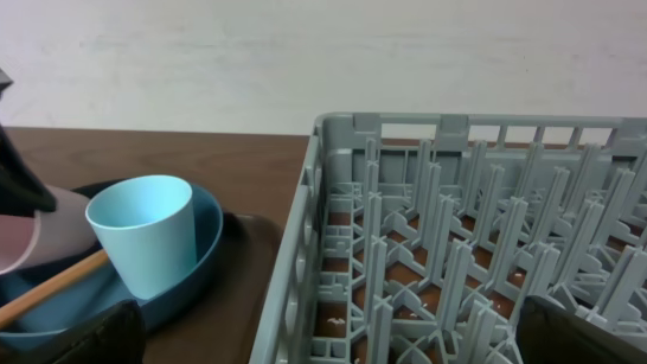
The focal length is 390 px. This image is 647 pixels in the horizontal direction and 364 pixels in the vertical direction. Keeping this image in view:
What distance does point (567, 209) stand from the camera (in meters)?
0.362

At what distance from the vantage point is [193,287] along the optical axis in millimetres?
293

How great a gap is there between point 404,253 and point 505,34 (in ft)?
1.195

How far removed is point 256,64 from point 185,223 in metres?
0.354

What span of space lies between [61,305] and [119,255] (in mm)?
88

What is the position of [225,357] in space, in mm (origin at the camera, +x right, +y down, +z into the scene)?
(-70, 126, 272)

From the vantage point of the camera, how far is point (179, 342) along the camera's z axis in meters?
0.283

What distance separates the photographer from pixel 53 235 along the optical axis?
0.943 ft

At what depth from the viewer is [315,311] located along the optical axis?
0.984 ft

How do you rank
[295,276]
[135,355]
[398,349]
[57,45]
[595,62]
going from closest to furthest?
[135,355] < [295,276] < [398,349] < [595,62] < [57,45]

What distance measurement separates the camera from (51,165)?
0.542 m

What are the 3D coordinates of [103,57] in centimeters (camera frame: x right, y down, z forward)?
(-34.0, -19.3, 59.5)

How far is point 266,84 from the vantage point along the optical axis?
590 millimetres

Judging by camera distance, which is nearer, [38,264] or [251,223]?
[38,264]

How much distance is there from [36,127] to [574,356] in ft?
2.698

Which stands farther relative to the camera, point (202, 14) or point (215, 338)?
point (202, 14)

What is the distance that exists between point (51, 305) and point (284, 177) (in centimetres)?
28.1

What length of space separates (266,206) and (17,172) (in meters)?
0.235

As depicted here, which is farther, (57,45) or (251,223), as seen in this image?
(57,45)

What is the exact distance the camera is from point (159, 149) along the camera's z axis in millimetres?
582

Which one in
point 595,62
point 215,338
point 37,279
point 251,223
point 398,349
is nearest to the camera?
point 398,349

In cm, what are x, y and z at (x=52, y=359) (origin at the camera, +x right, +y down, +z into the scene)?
(-4.9, 3.2, 6.8)

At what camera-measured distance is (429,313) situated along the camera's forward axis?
0.290 meters
